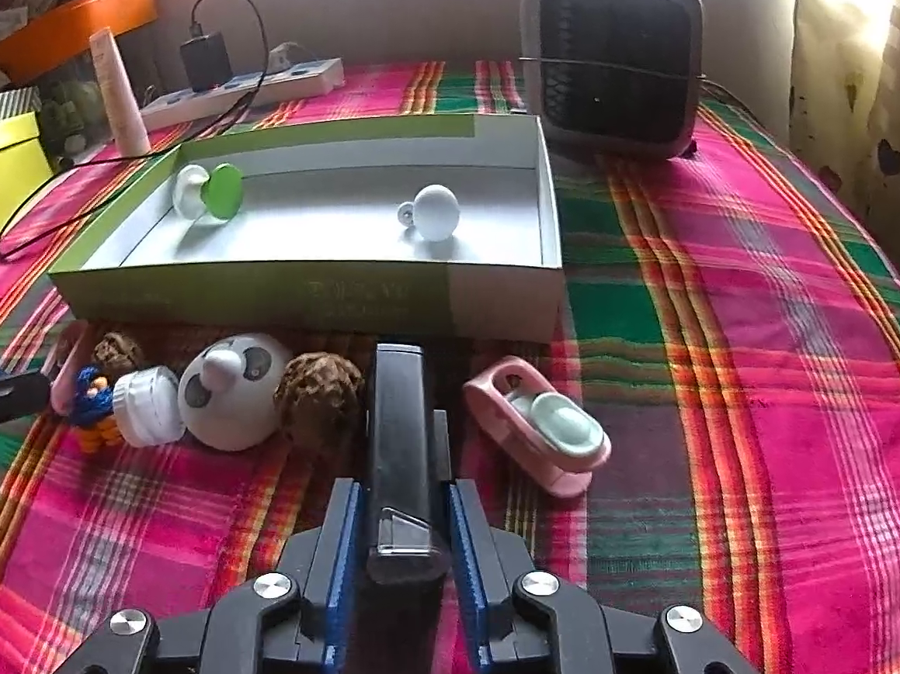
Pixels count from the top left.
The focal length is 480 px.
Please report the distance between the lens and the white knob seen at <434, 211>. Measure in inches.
8.0in
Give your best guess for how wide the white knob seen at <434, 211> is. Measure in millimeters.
25mm
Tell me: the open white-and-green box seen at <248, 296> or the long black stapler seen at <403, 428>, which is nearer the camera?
the long black stapler
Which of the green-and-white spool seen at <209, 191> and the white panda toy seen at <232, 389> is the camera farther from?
the green-and-white spool
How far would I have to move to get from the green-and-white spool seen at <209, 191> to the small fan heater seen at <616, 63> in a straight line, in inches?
9.9in
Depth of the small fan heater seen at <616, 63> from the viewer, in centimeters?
22.0cm
